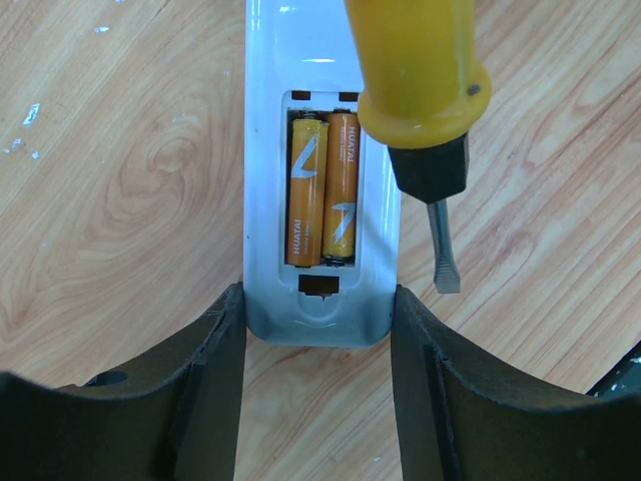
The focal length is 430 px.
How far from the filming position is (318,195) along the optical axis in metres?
0.129

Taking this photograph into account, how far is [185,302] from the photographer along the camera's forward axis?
15.4cm

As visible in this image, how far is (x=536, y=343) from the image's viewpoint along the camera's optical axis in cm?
15.2

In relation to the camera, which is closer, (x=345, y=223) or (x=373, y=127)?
(x=373, y=127)

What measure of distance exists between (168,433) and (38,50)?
0.467 feet

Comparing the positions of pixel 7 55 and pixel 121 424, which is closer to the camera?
pixel 121 424

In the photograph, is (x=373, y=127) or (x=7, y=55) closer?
(x=373, y=127)

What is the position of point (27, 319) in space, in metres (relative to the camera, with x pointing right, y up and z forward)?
(-0.106, -0.029, 0.156)

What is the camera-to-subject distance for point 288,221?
0.435 feet

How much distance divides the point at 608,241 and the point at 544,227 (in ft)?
0.075

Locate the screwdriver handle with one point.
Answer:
(414, 70)

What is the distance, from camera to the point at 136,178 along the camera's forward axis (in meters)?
0.149

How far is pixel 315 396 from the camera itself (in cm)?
15.7

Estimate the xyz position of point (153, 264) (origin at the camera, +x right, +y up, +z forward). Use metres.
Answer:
(-0.059, -0.008, 0.153)

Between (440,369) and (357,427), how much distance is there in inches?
3.43

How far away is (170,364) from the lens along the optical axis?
8.2 cm

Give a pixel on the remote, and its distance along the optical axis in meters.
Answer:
(293,50), 0.123 meters

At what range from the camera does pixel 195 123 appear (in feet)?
0.481

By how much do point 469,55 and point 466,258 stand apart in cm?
10.3
